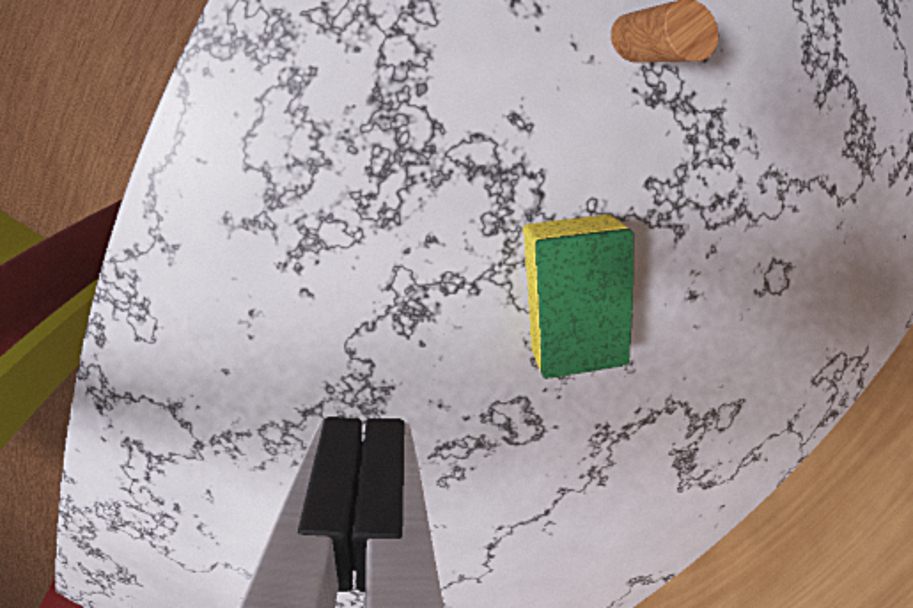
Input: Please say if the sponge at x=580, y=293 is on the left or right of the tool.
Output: Right.
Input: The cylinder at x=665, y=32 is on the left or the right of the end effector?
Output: Right.
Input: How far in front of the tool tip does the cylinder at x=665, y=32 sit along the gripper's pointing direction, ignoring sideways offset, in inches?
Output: Approx. 5.4 inches.
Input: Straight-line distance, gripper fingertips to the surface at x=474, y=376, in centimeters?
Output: Approx. 25.2 centimeters.
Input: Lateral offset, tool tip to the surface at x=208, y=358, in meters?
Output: Left: 0.143 meters.
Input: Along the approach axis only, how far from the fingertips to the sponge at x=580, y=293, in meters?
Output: Approx. 0.175 meters.
